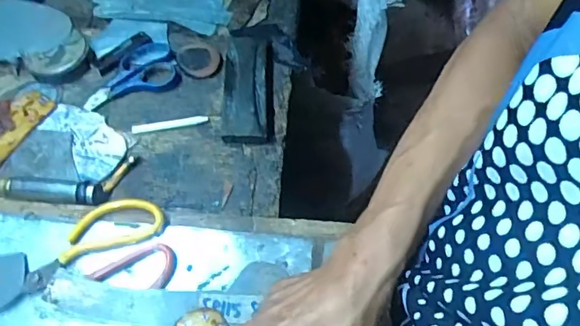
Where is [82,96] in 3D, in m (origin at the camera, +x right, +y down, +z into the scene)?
(-0.249, -0.080, 0.590)

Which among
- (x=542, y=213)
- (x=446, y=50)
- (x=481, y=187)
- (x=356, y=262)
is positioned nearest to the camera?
(x=542, y=213)

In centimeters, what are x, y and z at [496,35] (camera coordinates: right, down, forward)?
(15.1, -9.3, 36.1)

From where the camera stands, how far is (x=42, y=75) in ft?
1.942

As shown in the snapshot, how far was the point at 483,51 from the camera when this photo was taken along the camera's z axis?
364mm

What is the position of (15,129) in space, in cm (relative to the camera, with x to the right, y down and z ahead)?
(-31.0, -3.8, 55.6)

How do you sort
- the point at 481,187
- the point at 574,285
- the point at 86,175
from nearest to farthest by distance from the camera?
1. the point at 574,285
2. the point at 481,187
3. the point at 86,175

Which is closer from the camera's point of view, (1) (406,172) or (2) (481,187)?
(2) (481,187)

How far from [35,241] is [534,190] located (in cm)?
43.1

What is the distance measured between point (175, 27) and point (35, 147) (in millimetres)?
244

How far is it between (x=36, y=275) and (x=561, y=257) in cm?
41.7

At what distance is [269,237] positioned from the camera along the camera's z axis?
1.501 ft

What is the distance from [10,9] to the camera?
642mm

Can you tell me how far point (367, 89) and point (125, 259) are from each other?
57.3 cm

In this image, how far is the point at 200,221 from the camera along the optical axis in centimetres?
47.2

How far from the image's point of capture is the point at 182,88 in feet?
1.960

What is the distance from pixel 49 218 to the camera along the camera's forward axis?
48.4 cm

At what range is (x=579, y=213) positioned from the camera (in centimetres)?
22.7

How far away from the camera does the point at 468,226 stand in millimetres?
298

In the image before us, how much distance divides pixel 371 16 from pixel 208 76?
41.8 cm

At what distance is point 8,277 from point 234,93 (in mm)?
298

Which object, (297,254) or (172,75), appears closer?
(297,254)
